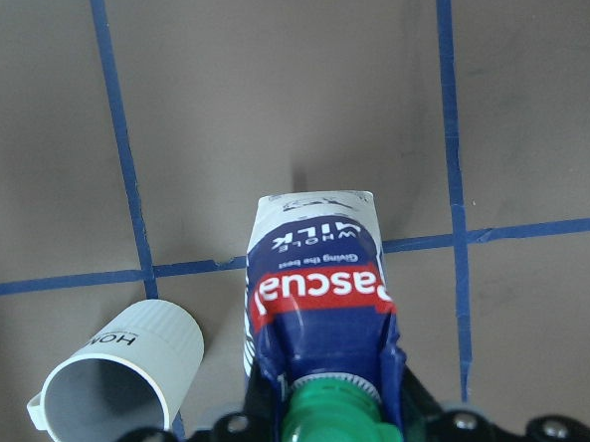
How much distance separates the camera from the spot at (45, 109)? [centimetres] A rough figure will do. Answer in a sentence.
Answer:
In camera coordinates, the spot at (45, 109) has a depth of 34 centimetres.
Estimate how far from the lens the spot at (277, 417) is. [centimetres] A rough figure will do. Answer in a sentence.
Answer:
Measured from the camera, the spot at (277, 417) is 14 centimetres away.
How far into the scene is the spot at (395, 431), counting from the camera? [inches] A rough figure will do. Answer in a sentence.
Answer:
Seen from the camera, the spot at (395, 431) lies at a depth of 5 inches.
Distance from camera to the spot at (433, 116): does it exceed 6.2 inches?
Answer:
Yes
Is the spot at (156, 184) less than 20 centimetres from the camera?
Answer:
No
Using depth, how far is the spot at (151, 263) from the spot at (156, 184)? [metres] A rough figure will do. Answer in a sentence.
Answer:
The real-world distance between the spot at (151, 263) and the spot at (156, 184) is approximately 0.06 metres.
